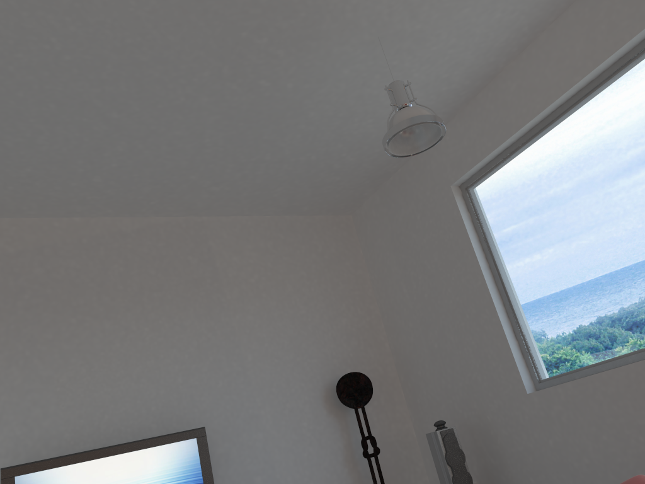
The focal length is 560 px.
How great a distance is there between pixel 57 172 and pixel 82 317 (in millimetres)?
1163

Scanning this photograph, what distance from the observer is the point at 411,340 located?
5.36 m

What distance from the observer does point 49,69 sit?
3.18m

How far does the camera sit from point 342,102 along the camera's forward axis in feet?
13.7

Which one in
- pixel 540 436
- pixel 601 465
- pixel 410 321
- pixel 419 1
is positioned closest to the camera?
pixel 419 1

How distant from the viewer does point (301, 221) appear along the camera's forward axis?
585cm

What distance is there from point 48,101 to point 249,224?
7.95 feet

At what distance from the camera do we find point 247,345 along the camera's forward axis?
4.98 meters

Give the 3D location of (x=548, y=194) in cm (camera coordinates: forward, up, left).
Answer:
(414, 35, -167)

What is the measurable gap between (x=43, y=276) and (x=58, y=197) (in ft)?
2.11

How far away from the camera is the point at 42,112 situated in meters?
3.49

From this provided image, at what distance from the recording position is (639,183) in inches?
140

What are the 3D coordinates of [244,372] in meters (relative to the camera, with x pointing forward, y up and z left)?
(4.85, -1.14, 0.68)

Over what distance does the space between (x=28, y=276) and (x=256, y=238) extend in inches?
79.8

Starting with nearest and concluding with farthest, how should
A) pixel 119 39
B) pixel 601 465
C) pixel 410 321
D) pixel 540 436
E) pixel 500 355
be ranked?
pixel 119 39 < pixel 601 465 < pixel 540 436 < pixel 500 355 < pixel 410 321

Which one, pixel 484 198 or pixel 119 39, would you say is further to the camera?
pixel 484 198

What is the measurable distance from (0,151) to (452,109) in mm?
3401

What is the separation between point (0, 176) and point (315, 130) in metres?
2.32

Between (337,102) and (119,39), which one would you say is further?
(337,102)

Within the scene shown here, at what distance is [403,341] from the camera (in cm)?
547

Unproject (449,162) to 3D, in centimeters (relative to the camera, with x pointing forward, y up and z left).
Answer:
(484, 69, -110)

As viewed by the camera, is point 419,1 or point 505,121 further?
point 505,121

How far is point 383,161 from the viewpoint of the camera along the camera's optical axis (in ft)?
17.1
